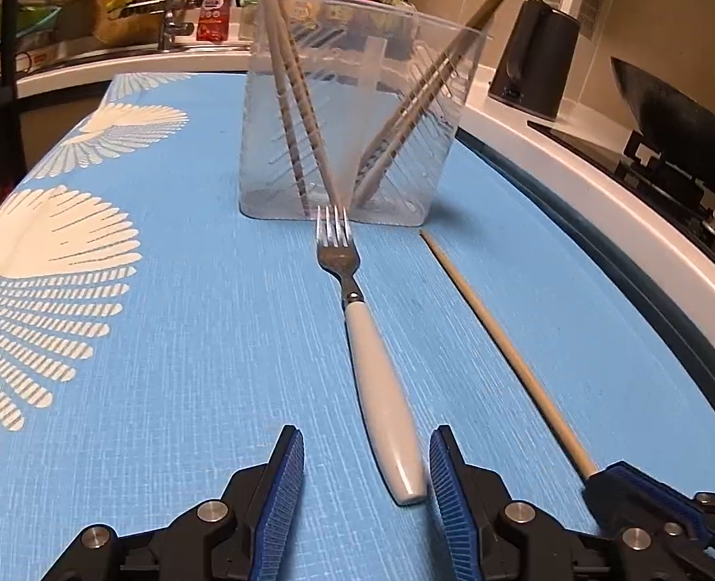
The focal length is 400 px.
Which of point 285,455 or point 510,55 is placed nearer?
point 285,455

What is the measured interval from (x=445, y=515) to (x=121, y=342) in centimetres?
15.4

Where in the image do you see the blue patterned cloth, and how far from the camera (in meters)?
(171, 366), 0.158 meters

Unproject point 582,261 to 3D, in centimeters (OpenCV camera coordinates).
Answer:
(19.9, -3.1, 31.9)

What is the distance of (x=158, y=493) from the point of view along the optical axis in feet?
0.37

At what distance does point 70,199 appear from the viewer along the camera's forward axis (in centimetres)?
25.0

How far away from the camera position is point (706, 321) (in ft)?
0.78

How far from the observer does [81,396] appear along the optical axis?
0.444ft

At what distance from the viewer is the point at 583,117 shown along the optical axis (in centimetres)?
91.9

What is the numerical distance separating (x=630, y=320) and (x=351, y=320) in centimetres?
22.4

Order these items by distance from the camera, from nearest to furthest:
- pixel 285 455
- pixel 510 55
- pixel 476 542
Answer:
1. pixel 476 542
2. pixel 285 455
3. pixel 510 55

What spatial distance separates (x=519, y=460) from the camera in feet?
0.49

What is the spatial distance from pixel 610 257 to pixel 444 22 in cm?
27.5

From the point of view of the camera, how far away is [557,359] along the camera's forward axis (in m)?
0.20

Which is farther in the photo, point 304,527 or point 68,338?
point 68,338

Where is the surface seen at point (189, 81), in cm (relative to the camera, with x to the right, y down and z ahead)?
(-26.5, -33.9, 54.0)

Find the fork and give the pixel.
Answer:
(368, 366)

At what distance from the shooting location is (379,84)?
233 millimetres

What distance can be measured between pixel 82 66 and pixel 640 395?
101.3cm

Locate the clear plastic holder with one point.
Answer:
(348, 104)
